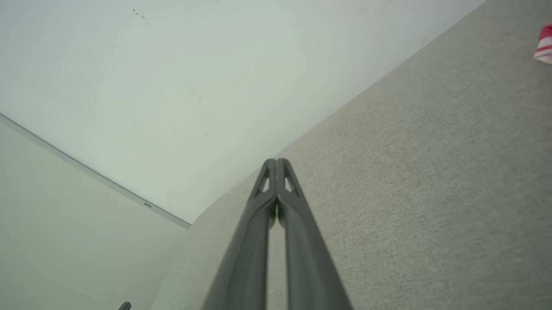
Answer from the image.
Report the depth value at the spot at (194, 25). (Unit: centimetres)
Maybe 56.5 cm.
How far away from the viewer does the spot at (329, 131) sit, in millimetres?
It's about 411 mm away.
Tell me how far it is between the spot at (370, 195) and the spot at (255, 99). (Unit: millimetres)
About 501 mm.
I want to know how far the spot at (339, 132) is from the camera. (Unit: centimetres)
38.3 cm or so.
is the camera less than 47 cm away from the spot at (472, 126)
yes
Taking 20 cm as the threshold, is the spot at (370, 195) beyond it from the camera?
yes
